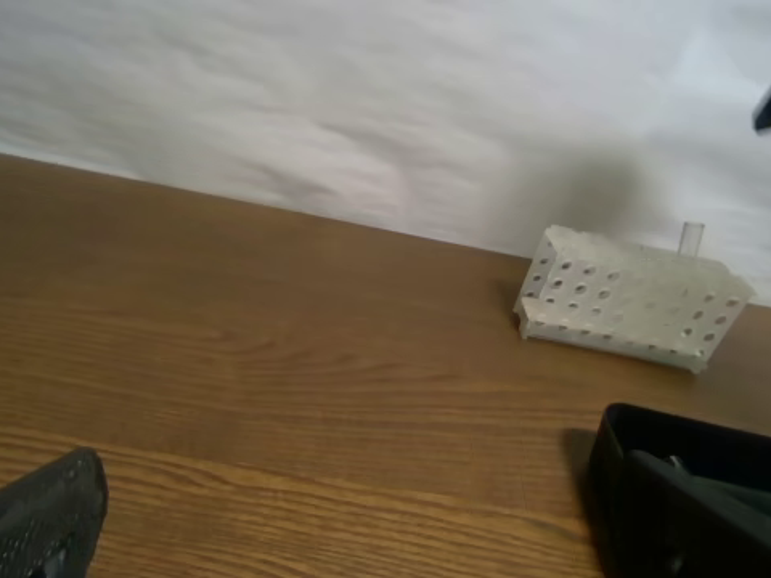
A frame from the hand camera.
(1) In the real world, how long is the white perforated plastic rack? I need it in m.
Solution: About 0.182 m
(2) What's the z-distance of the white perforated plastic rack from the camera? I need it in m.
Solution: About 0.460 m
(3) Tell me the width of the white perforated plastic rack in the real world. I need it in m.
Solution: About 0.102 m
